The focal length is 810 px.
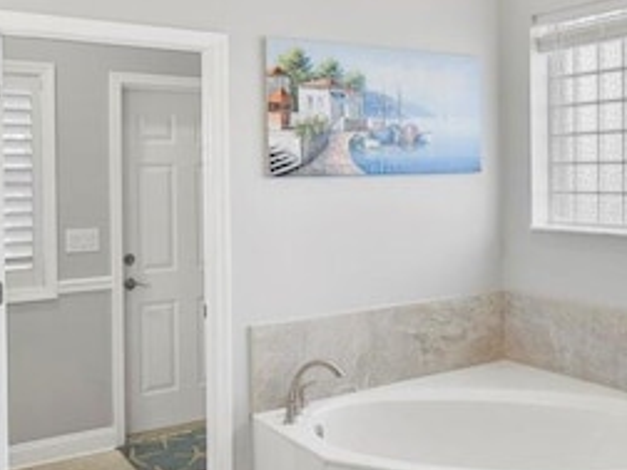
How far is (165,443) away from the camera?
14.6 feet

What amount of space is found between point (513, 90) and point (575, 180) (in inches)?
21.8

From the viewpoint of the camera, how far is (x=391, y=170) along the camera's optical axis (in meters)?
3.71

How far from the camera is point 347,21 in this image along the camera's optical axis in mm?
3561

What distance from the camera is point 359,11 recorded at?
11.8ft

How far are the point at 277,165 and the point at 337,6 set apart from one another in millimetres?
770

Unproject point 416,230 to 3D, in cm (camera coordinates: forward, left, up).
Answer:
(382, -49, 3)

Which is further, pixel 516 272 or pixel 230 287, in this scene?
pixel 516 272

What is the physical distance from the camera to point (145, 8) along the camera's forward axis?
311 cm

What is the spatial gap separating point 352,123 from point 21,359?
2049mm

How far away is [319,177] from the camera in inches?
139

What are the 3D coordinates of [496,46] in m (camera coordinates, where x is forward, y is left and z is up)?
(4.01, -0.94, 0.97)

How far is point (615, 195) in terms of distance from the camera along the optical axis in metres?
3.63

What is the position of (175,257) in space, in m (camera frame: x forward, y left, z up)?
(4.61, 0.74, -0.11)

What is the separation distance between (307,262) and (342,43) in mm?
973

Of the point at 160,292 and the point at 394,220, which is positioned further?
the point at 160,292

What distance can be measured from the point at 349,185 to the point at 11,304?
1816 mm

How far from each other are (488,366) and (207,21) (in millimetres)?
2113

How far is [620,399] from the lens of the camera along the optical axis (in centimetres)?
340

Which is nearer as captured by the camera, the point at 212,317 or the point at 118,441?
the point at 212,317

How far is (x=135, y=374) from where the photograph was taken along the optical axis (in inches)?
179
